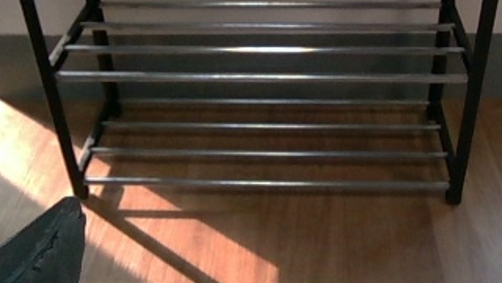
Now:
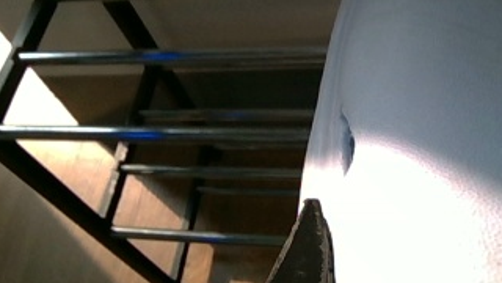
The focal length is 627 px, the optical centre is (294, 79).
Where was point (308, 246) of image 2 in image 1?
on the gripper
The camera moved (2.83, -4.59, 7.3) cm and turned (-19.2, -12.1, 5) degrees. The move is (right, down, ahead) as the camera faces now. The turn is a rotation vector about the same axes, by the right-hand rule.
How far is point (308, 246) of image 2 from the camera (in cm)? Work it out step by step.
In image 1: it moves with the camera, so can't triangulate
Depth ≈ 8.0 cm
